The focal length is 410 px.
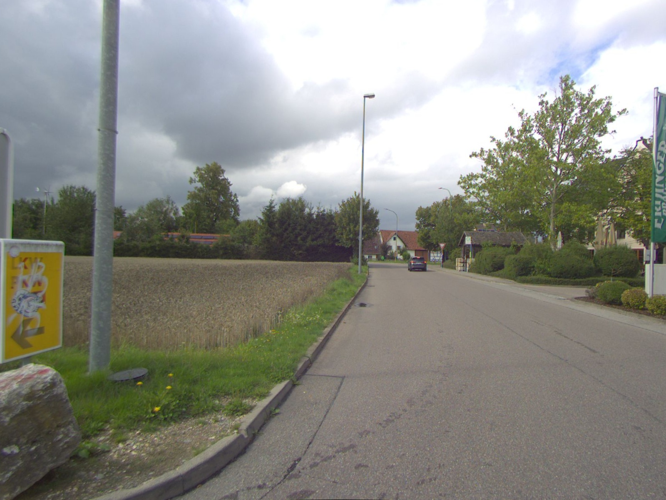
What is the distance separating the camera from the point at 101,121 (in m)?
4.52

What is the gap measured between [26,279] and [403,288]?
645 inches

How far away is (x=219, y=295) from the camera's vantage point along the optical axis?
1077 cm

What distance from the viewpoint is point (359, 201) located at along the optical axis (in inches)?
2141

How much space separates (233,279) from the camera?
13.6 m

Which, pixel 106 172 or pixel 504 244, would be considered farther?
pixel 504 244

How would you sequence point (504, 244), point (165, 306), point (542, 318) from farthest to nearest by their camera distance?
point (504, 244) > point (542, 318) > point (165, 306)

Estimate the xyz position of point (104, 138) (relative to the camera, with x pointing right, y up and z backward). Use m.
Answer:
(-2.46, 1.15, -4.49)

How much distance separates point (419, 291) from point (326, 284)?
4128mm

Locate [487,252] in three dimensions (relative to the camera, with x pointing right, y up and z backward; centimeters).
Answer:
(1159, -16, -3038)

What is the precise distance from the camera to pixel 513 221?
4407 centimetres

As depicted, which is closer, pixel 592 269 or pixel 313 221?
pixel 592 269

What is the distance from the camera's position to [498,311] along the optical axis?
440 inches

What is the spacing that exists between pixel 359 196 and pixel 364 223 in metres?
5.37

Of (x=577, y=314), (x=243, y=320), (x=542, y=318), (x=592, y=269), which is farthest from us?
(x=592, y=269)

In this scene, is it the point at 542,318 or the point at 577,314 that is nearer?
the point at 542,318

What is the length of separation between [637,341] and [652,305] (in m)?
4.46

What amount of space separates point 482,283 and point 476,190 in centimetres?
2473

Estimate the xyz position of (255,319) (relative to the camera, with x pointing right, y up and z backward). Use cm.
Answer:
(-166, -144, -887)

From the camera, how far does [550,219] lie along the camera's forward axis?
31.8m

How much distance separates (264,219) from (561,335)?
51.2 m

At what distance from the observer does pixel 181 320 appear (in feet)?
25.6

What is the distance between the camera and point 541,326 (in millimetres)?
8909
